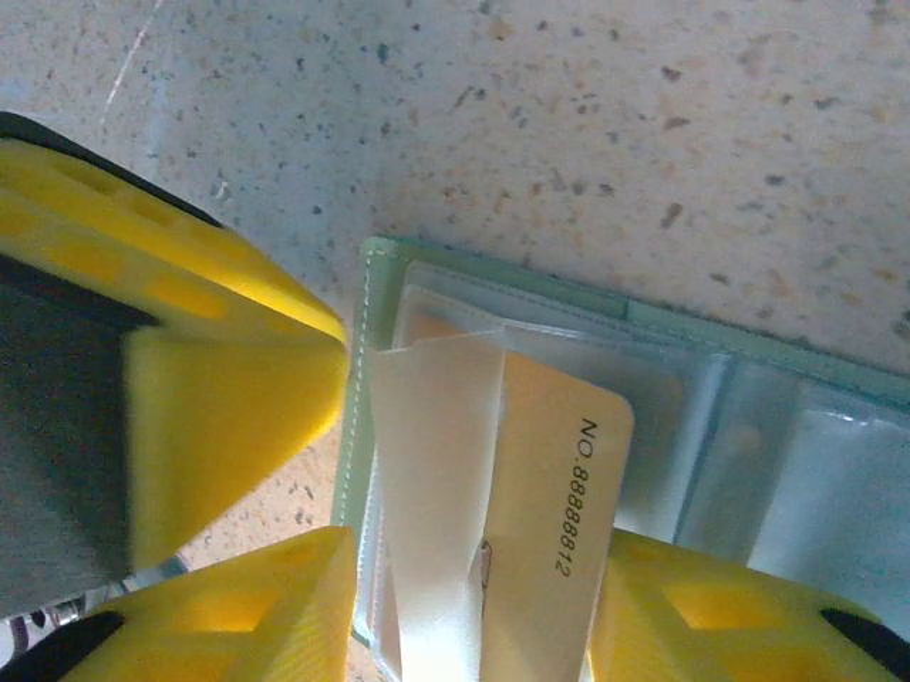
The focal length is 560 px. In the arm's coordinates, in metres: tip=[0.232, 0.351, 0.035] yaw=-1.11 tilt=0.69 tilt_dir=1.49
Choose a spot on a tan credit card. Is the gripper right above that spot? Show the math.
Tan credit card: pixel (566, 426)
Going straight down, the gripper lands at: (476, 545)
Offset right in the image: about 0.018 m
Offset up in the image: about 0.025 m
Image right, in the arm's axes = (cos(yaw), sin(yaw)) = (cos(-1.11), sin(-1.11)) = (0.445, -0.896)
Image up, in the arm's axes = (-sin(yaw), cos(yaw)) = (0.896, 0.445)
Move = offset right * image right + offset up * image up = 0.018 * (0.445, -0.896) + 0.025 * (0.896, 0.445) = (0.030, -0.005) m
Target = tip + move = (0.232, 0.351) + (0.030, -0.005) = (0.262, 0.346) m
Length of the move = sqrt(0.030^2 + (-0.005)^2) = 0.030 m
Lined up (within 0.02 m)? 0.030 >= 0.02, so no
